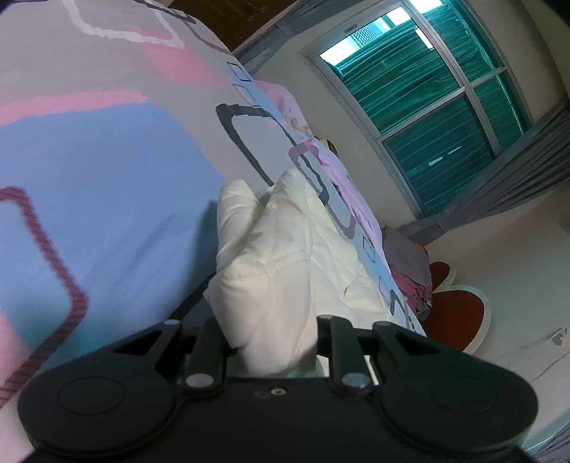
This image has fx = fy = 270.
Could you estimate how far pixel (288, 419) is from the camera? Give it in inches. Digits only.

1.9

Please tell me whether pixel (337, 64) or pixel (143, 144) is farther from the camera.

pixel (337, 64)

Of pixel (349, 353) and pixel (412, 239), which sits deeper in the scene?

pixel (412, 239)

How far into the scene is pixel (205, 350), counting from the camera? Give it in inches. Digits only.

3.0

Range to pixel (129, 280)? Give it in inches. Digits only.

6.0

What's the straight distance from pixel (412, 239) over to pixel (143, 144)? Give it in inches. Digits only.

82.9

